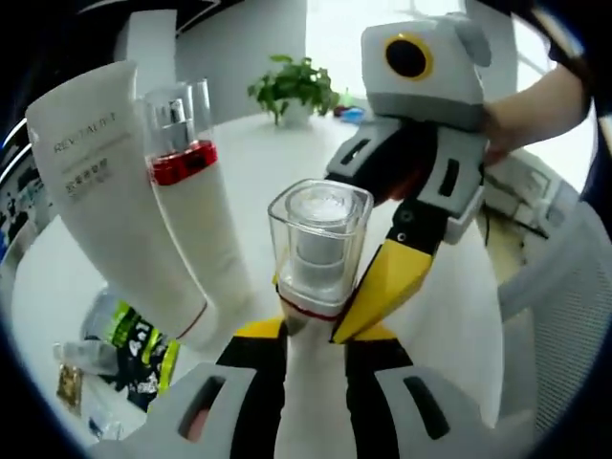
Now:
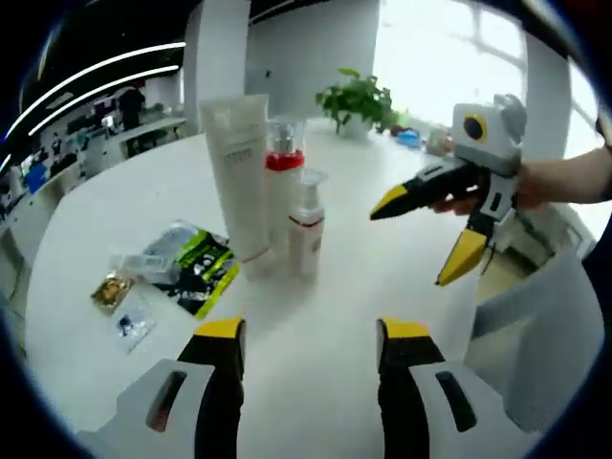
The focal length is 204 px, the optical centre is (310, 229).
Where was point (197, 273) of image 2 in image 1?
[135, 355]
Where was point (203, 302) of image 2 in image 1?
[153, 395]
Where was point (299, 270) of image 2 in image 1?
hidden
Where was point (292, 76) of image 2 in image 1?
[223, 81]
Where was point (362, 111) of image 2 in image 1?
[300, 95]
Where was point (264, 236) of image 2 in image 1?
[189, 297]
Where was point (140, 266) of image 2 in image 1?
[76, 357]
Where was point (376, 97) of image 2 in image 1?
[312, 77]
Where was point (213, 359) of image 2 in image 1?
on the gripper
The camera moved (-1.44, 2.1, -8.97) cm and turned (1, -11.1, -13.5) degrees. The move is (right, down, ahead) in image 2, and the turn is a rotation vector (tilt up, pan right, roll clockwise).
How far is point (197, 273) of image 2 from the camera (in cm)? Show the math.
Match in image 1: (135, 355)
Lens distortion: too large to triangulate
Depth ~ 21.6 cm
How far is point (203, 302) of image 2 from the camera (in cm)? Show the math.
Match in image 1: (153, 395)
Lens distortion: too large to triangulate
Depth ~ 19.0 cm
